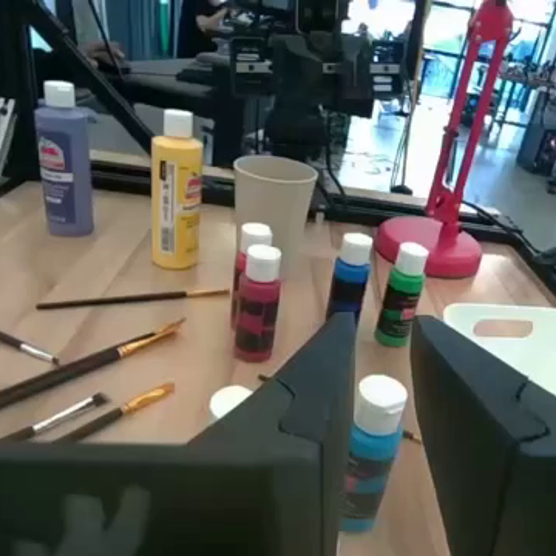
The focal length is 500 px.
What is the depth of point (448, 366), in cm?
8.1
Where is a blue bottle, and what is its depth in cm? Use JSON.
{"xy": [380, 402], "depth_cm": 26.2}
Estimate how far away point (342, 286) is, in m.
0.461
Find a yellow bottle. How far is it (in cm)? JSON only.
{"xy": [178, 149], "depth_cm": 48.0}
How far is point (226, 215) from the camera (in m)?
0.703
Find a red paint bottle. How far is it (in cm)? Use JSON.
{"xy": [260, 288], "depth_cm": 39.6}
